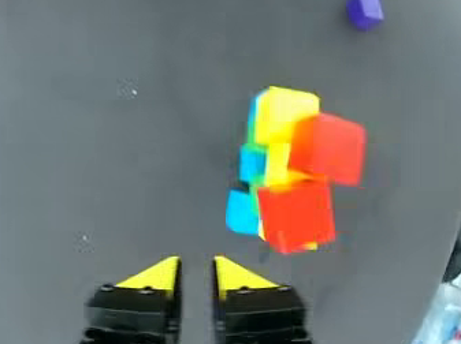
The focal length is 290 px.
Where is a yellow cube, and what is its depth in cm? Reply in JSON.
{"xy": [282, 107], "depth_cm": 15.8}
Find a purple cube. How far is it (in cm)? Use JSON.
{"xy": [364, 7], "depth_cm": 24.5}
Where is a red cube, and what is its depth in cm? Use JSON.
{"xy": [327, 148], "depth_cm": 13.3}
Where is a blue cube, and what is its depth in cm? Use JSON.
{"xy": [242, 219], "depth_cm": 21.8}
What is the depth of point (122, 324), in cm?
7.1
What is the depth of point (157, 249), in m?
0.233
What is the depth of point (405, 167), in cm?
26.4
